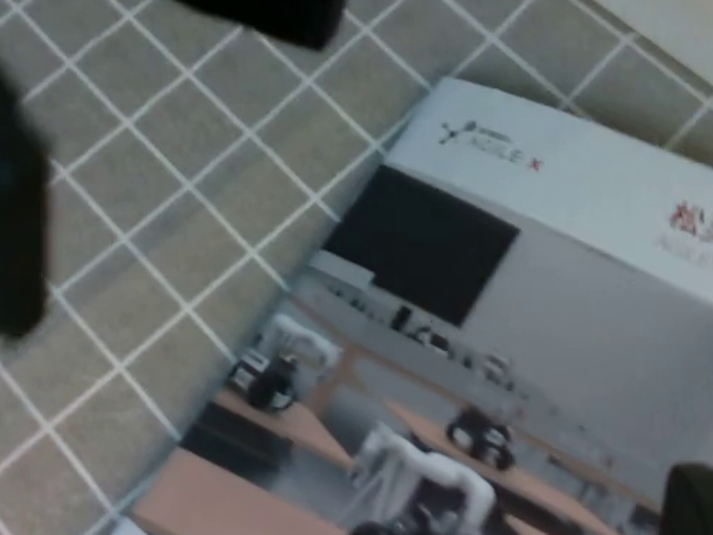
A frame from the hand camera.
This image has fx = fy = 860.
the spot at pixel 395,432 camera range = 14 in
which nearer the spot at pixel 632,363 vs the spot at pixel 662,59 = The spot at pixel 632,363
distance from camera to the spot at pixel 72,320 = 16 in
